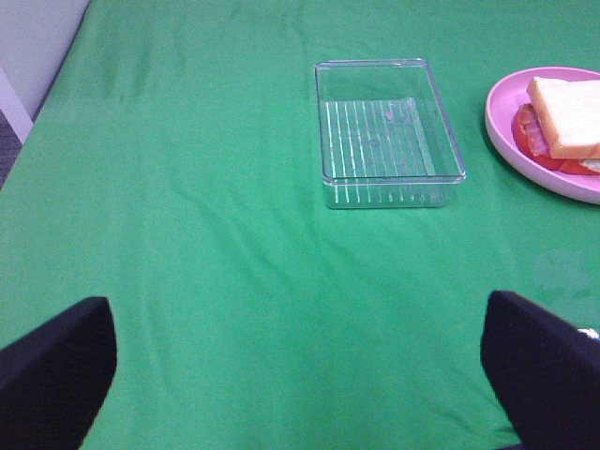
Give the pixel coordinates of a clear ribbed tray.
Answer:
[386,131]

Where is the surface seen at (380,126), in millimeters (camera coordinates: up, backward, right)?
(92, -543, 96)

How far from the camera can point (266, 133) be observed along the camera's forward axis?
535mm

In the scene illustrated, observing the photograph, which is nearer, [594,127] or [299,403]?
[299,403]

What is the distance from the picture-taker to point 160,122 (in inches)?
21.53

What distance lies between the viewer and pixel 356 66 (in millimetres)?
550

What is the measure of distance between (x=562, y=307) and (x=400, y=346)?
0.478ft

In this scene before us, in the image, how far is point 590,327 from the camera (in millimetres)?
384

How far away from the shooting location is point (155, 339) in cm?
37.5

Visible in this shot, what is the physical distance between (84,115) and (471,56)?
50.5 cm

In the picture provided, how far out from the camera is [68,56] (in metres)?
0.63

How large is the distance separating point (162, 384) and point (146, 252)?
12.5 cm

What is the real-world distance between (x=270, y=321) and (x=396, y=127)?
0.28 meters

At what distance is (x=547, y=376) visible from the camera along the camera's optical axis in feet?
0.31

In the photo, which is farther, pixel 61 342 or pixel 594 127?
pixel 594 127

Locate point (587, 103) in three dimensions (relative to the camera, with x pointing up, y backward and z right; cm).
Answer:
(10.9, -50.7, 31.3)

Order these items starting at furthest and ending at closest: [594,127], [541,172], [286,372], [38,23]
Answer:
[38,23], [594,127], [541,172], [286,372]

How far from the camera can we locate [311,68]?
61.9 centimetres
